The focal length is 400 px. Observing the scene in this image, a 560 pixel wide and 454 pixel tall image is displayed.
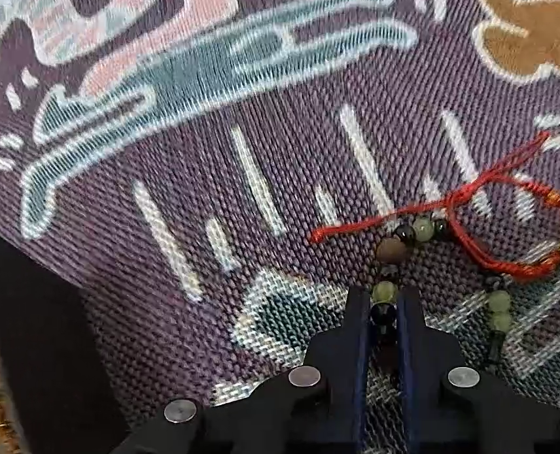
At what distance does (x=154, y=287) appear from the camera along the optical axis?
14.6 cm

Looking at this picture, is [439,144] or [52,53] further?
[52,53]

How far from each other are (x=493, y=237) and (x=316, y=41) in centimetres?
13.2

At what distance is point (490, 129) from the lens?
15.7 cm

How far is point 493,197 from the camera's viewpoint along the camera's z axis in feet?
0.471

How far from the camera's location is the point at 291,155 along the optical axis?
163mm

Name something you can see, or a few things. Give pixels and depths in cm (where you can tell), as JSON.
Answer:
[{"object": "patterned cloth", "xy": [312, 53], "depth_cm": 18.8}, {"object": "beaded bracelet", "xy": [410, 238]}, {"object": "red cord bracelet", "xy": [515, 210]}]

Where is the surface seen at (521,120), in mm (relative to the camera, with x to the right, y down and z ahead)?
(110, -49, 158)

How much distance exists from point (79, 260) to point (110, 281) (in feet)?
0.064

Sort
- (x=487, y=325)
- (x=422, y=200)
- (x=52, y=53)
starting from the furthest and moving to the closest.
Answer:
1. (x=52, y=53)
2. (x=422, y=200)
3. (x=487, y=325)

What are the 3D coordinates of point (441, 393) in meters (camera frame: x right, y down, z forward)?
(0.030, 0.034, 0.071)

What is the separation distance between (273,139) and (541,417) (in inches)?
5.60

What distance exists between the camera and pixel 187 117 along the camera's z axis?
17.9 centimetres

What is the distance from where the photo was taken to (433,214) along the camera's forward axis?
0.470 feet

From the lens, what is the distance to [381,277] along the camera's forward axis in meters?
0.136

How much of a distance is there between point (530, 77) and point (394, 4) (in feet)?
0.294

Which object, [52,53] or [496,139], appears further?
[52,53]

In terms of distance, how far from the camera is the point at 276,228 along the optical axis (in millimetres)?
150
